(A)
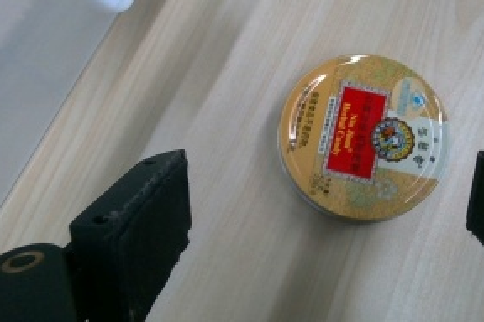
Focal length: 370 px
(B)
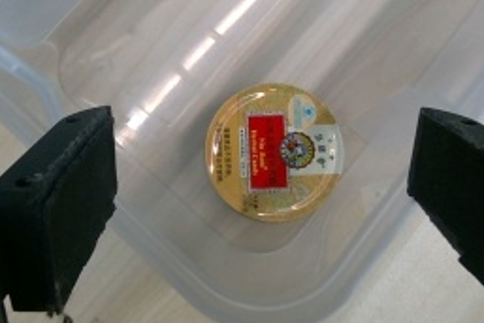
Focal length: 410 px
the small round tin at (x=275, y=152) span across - 68 millimetres
